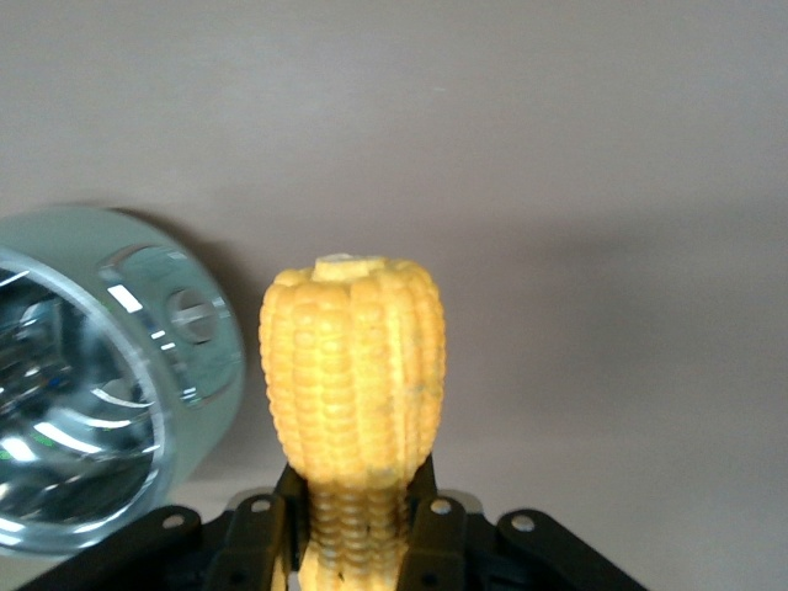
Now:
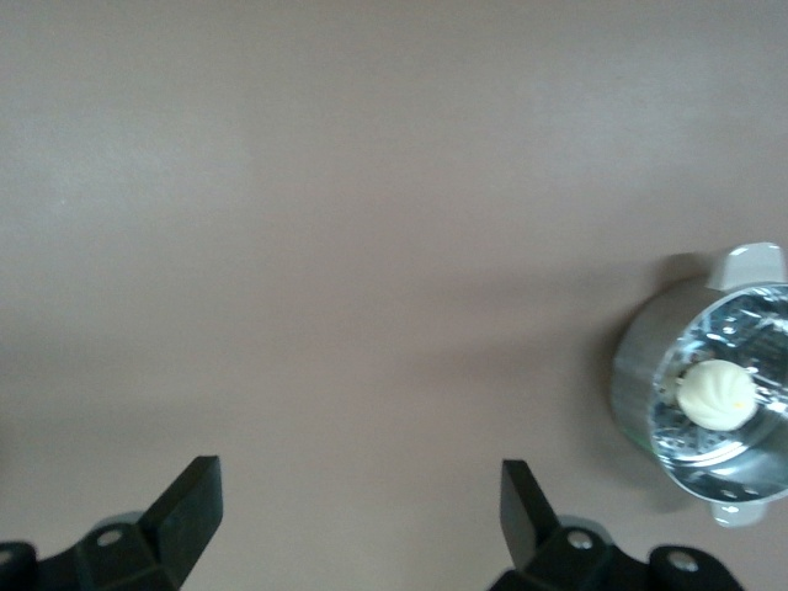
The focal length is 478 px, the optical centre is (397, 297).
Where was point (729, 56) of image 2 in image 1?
out of view
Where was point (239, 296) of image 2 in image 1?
[644, 219]
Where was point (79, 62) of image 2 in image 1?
out of view
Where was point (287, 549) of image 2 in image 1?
[623, 530]
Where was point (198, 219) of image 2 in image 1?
[614, 111]
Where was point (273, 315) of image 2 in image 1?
[684, 248]
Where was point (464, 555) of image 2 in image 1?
out of view
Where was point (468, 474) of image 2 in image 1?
out of view
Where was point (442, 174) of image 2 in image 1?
out of view
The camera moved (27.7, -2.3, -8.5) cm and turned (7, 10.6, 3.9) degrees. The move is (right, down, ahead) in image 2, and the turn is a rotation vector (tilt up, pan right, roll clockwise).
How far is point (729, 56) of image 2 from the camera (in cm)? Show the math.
Same point in image 1: out of view, so can't triangulate
Depth by eye ≈ 48.9 cm
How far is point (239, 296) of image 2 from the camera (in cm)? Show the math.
Same point in image 1: (644, 219)
Lens distortion: small
Corrected for the turn = (644, 219) rotated by (-7, -10.6, -3.9) degrees = (535, 269)
Shift in x = 535 - 239 = 296 px
Pixels from centre = 535 - 397 = 138 px
Depth = (focal length × move right - pixels from centre × move ahead) / shift = (478 × 27.7 - 138 × (-8.5)) / 296 = (13240.6 - (-1173)) / 296 = 14413.6 / 296 = 48.7 cm
